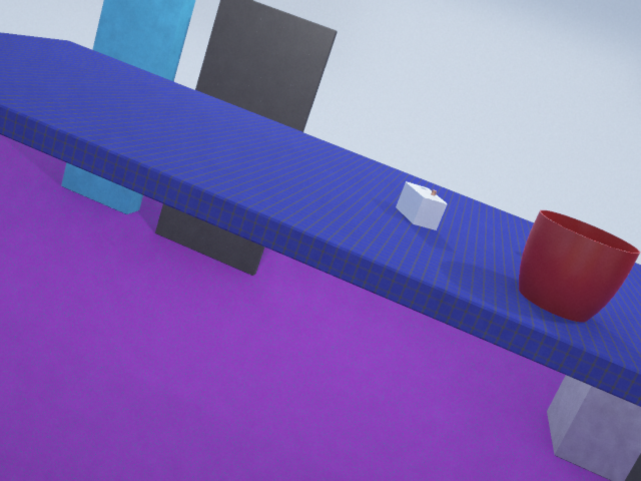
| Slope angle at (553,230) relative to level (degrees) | 90 |
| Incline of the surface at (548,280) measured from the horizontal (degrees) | 78 |
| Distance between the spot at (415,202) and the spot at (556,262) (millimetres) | 219 |
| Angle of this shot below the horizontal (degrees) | 17 |
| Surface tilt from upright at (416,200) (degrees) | 0 |
